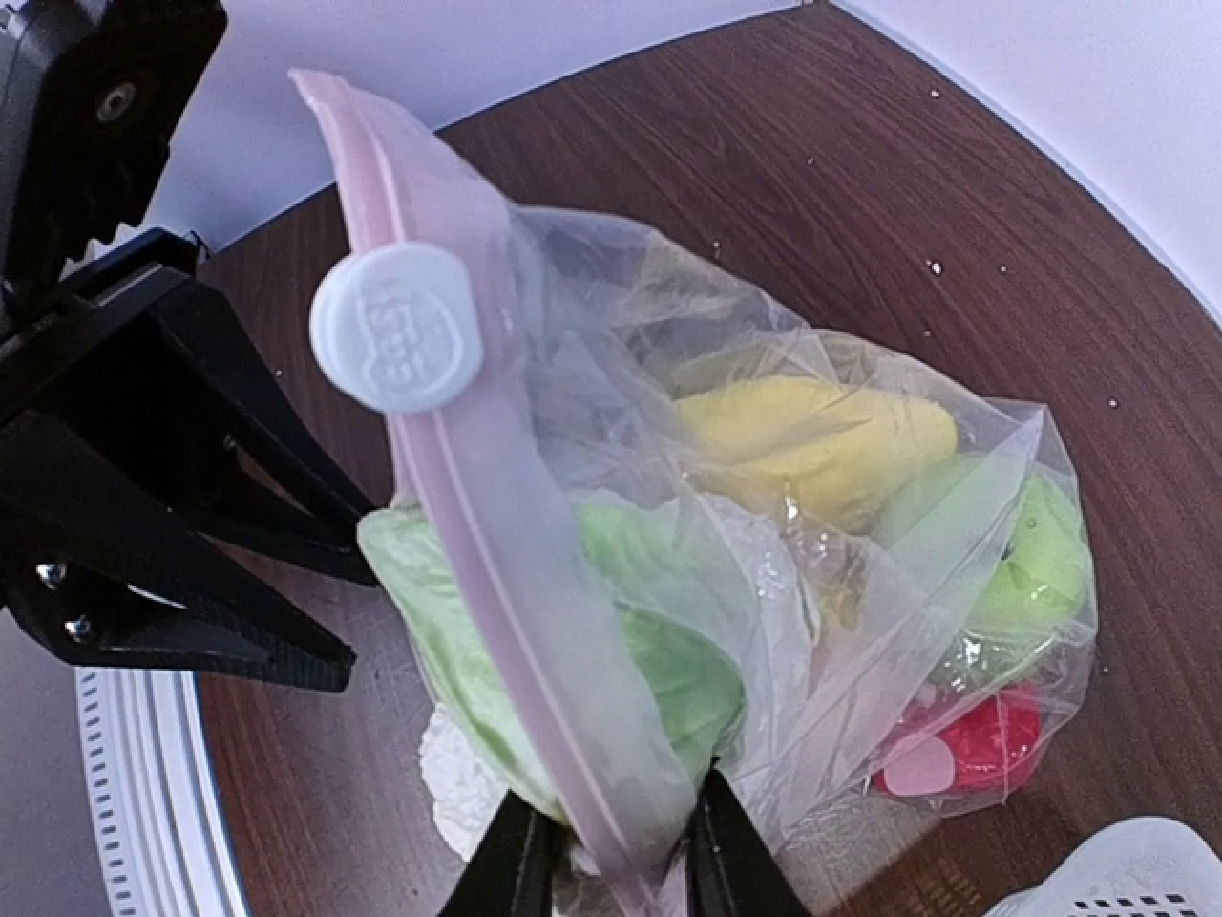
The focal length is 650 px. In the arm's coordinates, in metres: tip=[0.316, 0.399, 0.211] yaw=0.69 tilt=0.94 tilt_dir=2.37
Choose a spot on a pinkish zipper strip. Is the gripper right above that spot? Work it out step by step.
Pinkish zipper strip: at (491, 574)
Spot straight below the gripper: (631, 801)
Error right in the picture ≈ -0.007 m
Error up in the picture ≈ 0.024 m
Picture right, in the arm's axes = (cos(yaw), sin(yaw)) = (cos(0.69), sin(0.69)) = (0.771, 0.637)
Picture up, in the arm's axes = (-sin(yaw), cos(yaw)) = (-0.637, 0.771)
Move = error right · picture right + error up · picture up = -0.007 · (0.771, 0.637) + 0.024 · (-0.637, 0.771) = (-0.021, 0.014) m
Target = tip + move = (0.316, 0.399) + (-0.021, 0.014) = (0.295, 0.413) m
Distance to move = √((-0.021)² + 0.014²) = 0.025 m
Lined up (within 0.02 m)? 0.025 ≥ 0.02, so no
